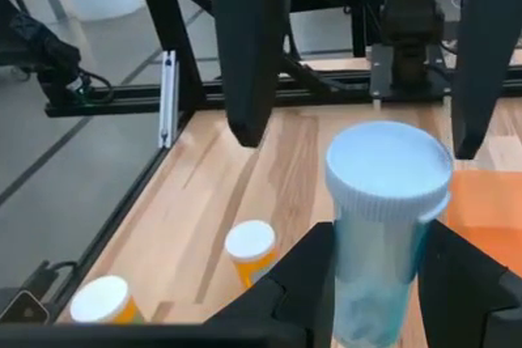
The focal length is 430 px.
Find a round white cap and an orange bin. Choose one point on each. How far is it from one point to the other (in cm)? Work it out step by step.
Round white cap: at (387, 160), depth: about 8.8 cm
Orange bin: at (514, 211), depth: about 43.7 cm
Gap in the image plane: about 18.8 cm
Depth gap = 43.7 - 8.8 = 34.9 cm
Total distance = sqrt(gap in the image plane^2 + depth gap^2) = sqrt(18.8^2 + 34.9^2) = 39.6 cm
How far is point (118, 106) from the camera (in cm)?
73.5
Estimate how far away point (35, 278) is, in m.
0.398
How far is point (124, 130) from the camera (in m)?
2.447
